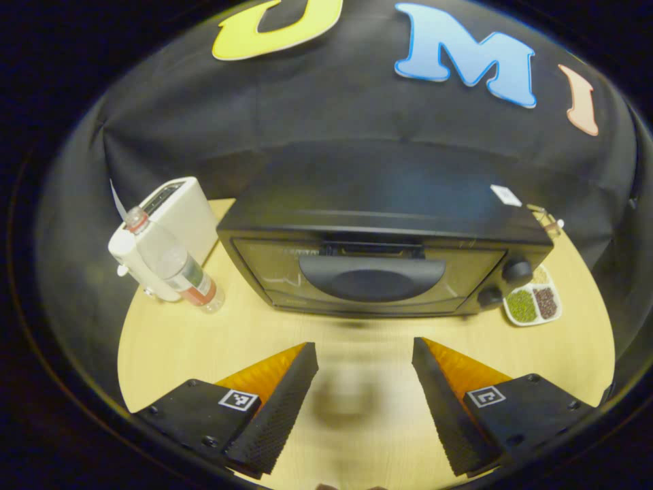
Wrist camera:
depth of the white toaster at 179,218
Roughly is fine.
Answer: about 0.33 m
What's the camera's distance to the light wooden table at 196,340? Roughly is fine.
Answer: about 0.29 m
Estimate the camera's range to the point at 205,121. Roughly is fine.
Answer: about 0.40 m
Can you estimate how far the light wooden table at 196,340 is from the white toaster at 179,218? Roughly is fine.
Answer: about 0.24 m
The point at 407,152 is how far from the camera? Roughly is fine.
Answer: about 0.26 m
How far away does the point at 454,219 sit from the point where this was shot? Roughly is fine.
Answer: about 0.15 m
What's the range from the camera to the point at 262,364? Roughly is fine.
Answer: about 0.11 m
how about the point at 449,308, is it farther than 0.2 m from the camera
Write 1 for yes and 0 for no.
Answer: 1
